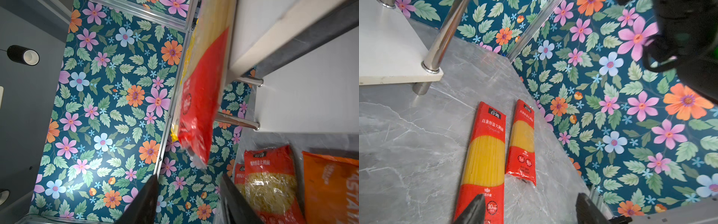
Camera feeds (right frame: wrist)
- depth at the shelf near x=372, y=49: 0.22m
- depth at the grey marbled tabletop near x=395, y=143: 0.23m
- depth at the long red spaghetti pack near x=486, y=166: 0.30m
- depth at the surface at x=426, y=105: 0.31m
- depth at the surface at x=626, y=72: 0.60m
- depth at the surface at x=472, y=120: 0.37m
